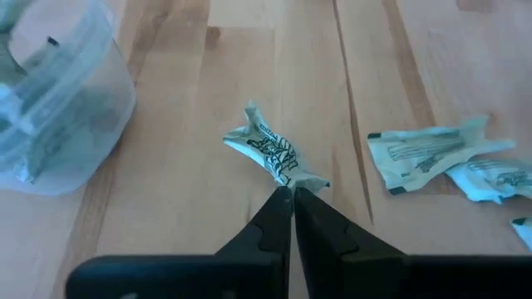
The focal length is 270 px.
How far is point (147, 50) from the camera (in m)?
0.162
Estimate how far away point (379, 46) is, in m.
0.170
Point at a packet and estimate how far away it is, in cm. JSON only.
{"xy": [414, 154], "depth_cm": 13.0}
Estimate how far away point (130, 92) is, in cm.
13.8
